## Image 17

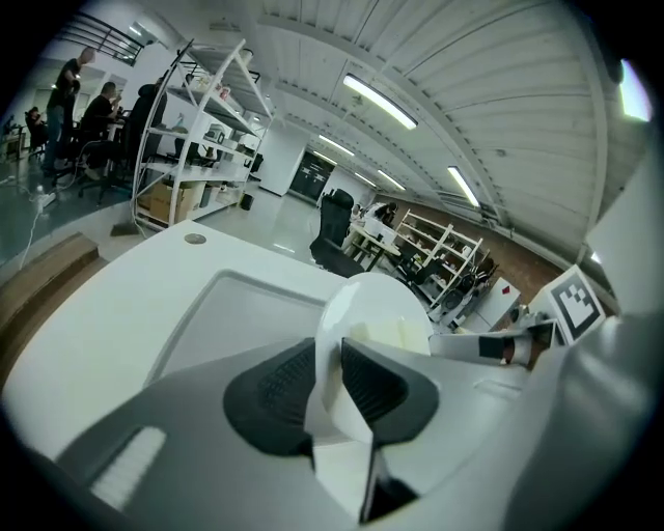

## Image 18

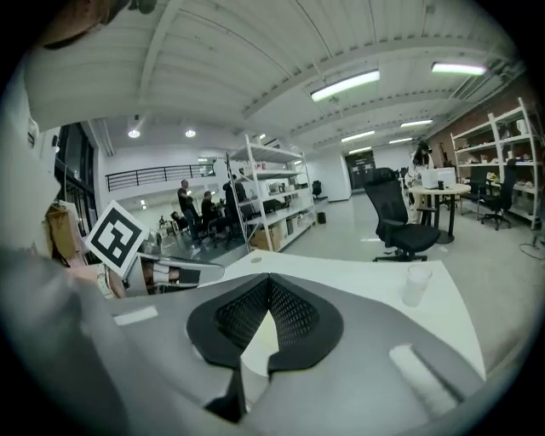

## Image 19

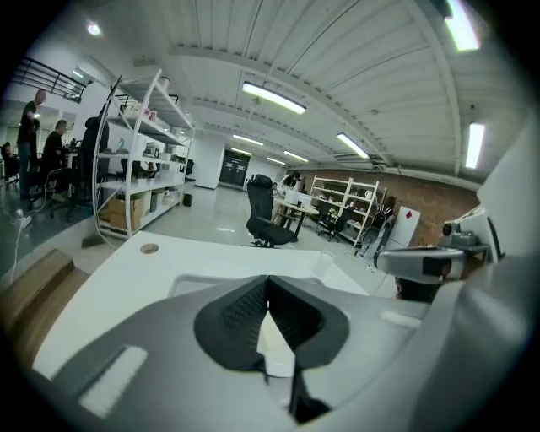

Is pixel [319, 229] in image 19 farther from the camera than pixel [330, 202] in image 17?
Yes
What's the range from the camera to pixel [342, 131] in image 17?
~349 centimeters
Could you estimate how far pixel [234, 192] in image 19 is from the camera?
~498 centimeters
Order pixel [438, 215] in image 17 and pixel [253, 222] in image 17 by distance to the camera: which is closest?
Pixel [253, 222] in image 17
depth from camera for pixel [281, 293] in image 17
~30 centimeters
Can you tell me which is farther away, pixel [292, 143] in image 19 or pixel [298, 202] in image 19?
Pixel [292, 143] in image 19
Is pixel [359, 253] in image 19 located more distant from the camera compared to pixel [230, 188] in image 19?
No
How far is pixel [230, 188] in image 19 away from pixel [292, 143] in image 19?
~296 centimeters
